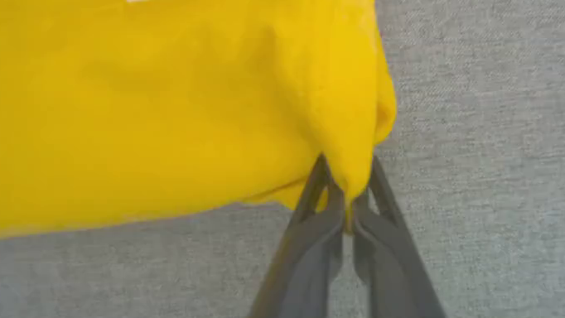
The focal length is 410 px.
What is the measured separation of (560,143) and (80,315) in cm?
16.7

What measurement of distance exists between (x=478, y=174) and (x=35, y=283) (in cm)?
15.4

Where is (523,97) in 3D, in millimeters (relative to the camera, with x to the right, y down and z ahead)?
(76, -19, 120)

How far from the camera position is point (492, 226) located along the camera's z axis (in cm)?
12.1

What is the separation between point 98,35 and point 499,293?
0.156 metres

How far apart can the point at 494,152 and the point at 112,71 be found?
0.127 meters

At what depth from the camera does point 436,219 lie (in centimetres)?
12.5

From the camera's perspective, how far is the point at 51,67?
5.83 inches

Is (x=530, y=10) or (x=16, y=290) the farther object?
(x=16, y=290)

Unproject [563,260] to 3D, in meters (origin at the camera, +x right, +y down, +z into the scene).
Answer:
(0.085, 0.031, 0.117)

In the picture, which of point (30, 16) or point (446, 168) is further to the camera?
point (30, 16)

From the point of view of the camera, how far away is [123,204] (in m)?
0.133

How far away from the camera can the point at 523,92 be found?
120 millimetres

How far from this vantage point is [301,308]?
6.6 centimetres

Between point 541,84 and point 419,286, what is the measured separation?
91mm

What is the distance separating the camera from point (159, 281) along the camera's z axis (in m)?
0.144

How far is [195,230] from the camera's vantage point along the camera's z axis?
0.463 feet

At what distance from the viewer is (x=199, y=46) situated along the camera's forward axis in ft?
0.426

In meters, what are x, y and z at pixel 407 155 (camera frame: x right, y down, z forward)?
(0.040, -0.001, 0.127)

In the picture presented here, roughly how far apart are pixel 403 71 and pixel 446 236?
54mm

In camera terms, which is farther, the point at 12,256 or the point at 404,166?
the point at 12,256
